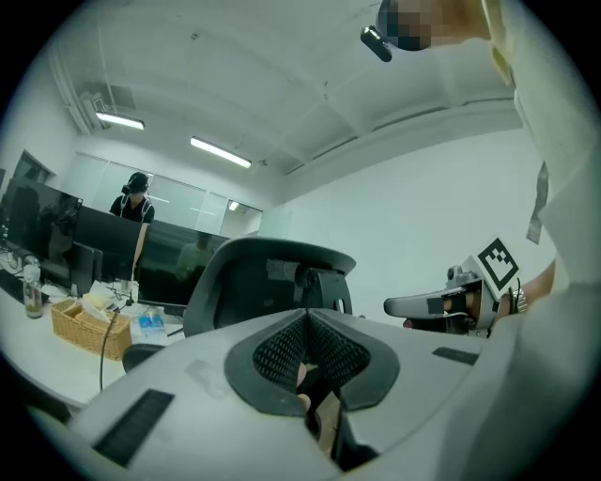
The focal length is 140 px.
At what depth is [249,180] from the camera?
10.202 ft

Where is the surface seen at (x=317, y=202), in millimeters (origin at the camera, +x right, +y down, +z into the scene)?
(248, -619, 2307)

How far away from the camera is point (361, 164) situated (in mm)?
2080

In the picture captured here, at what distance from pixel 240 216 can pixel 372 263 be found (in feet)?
9.45

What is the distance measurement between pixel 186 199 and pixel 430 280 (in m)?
3.77

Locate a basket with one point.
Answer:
(89, 328)

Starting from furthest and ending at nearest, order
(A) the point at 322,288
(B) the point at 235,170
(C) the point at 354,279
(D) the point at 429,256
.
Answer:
(B) the point at 235,170
(C) the point at 354,279
(D) the point at 429,256
(A) the point at 322,288

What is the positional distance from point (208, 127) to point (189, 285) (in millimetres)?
3421

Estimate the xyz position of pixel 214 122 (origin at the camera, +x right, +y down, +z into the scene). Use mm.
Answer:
(-1799, -2385, 2111)

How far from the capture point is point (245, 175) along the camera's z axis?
305.3 cm

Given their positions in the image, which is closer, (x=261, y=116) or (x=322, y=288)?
(x=322, y=288)

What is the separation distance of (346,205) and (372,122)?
5.430 ft

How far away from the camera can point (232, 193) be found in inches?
111.89

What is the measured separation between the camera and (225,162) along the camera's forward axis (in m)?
2.74

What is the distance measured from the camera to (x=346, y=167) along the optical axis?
231.5 cm

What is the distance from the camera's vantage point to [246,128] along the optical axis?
2072 millimetres

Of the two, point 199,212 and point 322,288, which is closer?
point 322,288

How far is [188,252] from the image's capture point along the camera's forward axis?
554mm
